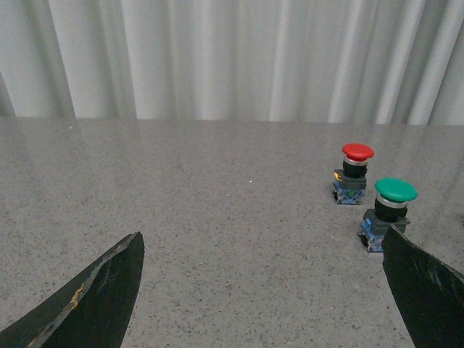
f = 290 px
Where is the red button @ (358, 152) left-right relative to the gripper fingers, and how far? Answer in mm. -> right 148 millimeters
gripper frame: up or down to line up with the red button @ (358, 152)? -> down
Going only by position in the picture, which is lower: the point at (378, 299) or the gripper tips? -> the point at (378, 299)
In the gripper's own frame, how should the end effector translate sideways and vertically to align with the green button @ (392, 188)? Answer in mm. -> right 149 millimeters, then down 80 millimeters
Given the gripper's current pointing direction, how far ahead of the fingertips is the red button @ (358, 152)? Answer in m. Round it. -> 0.25 meters
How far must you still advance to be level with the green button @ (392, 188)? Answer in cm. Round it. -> 16 centimeters
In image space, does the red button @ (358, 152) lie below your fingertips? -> no
